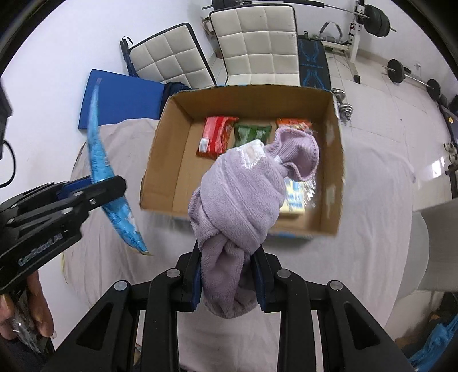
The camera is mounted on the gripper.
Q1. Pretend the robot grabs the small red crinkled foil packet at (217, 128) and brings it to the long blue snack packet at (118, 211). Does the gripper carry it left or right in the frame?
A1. left

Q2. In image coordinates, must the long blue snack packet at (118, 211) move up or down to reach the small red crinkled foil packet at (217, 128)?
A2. up

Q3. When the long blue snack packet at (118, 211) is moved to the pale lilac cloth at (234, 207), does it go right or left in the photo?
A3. right

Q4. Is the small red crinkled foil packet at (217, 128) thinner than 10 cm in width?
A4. yep

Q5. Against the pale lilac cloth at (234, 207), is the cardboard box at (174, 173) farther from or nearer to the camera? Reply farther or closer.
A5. farther

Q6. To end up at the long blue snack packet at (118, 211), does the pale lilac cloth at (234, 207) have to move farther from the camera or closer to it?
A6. farther

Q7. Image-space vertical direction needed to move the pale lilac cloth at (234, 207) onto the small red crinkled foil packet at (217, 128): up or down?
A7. up

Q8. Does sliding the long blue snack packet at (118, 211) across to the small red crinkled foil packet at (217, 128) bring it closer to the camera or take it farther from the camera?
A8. farther

